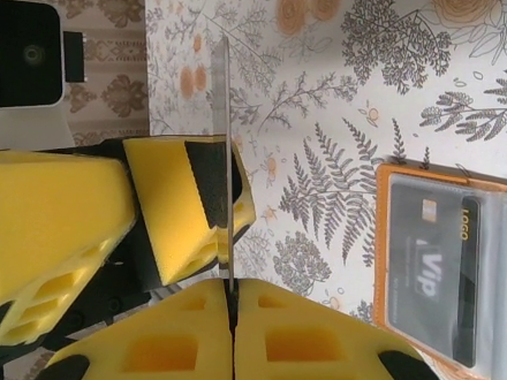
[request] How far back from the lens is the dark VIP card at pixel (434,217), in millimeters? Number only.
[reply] 235
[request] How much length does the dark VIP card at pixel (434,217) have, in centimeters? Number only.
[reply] 8.9
